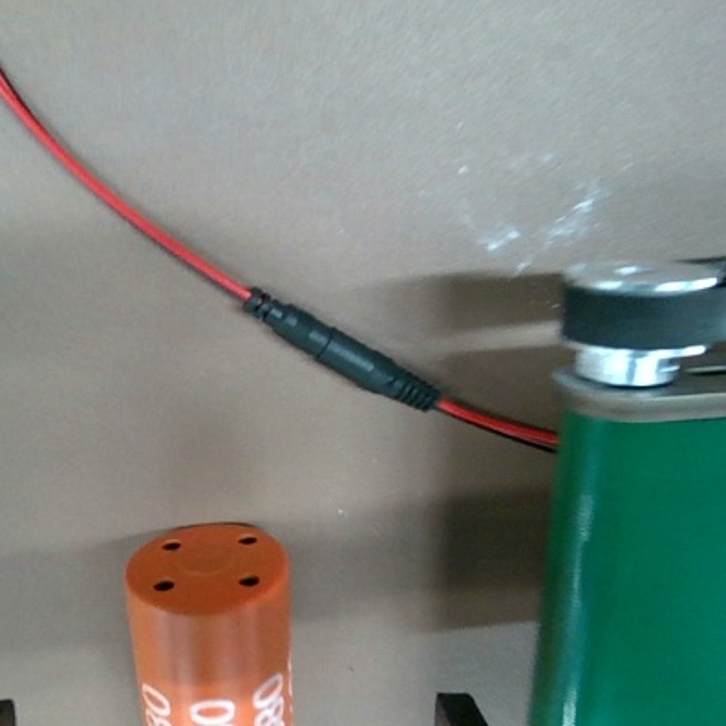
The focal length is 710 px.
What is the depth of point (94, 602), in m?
0.224
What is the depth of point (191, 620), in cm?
18.0
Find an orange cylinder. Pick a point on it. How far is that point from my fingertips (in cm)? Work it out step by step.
Where the fingertips would meet: pixel (230, 713), depth ≈ 16.4 cm
Orange cylinder: pixel (205, 584), depth ≈ 18.9 cm
Forward = object depth − fingertip depth = 18.9 − 16.4 = 2.5 cm
Right of the fingertips ≈ -0.8 cm
Down from the fingertips ≈ -2.5 cm
Straight-line distance = √(forward² + right² + down²) = √(2.5² + (-0.8)² + (-2.5)²) = 3.6 cm
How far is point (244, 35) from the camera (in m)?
0.167
